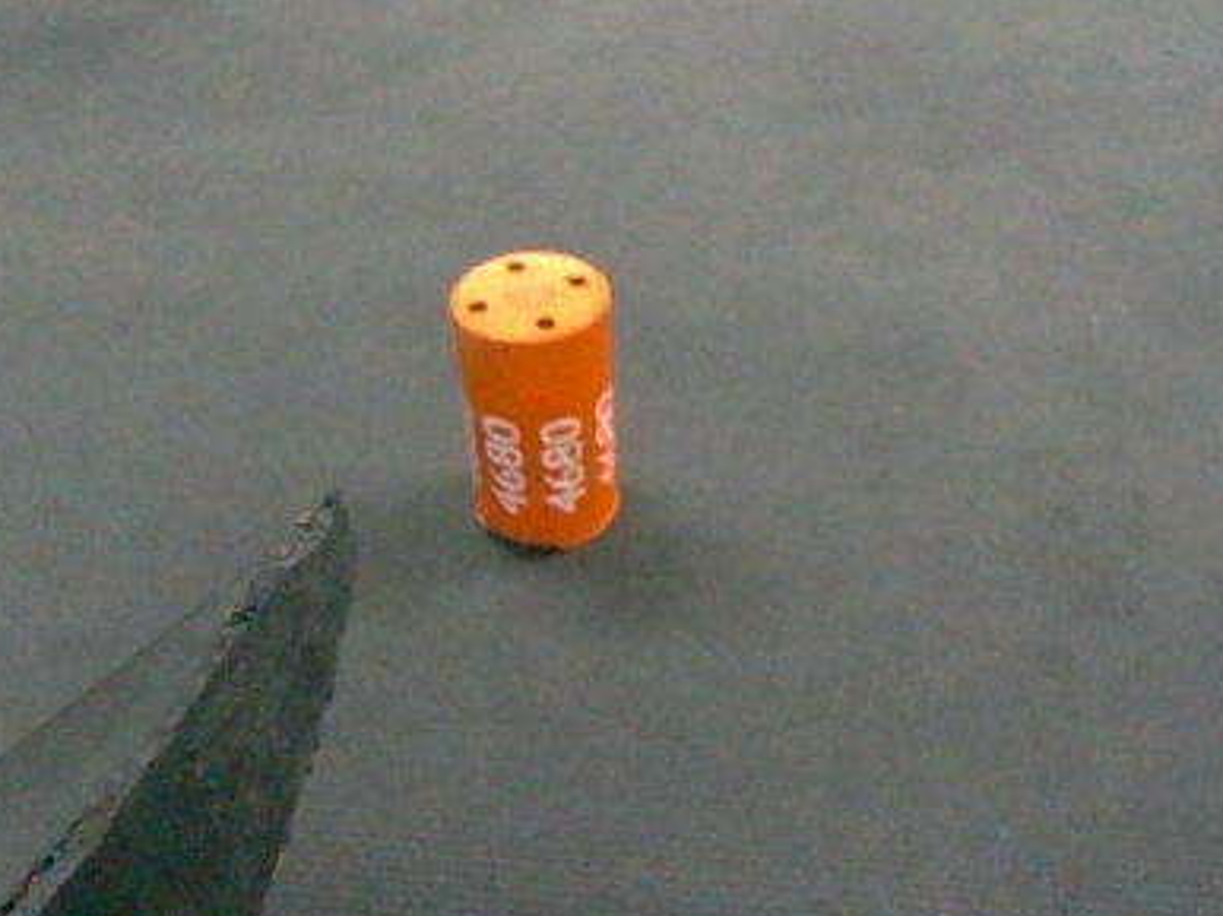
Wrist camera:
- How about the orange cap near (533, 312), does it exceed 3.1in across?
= no
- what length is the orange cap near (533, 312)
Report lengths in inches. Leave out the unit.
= 3.4
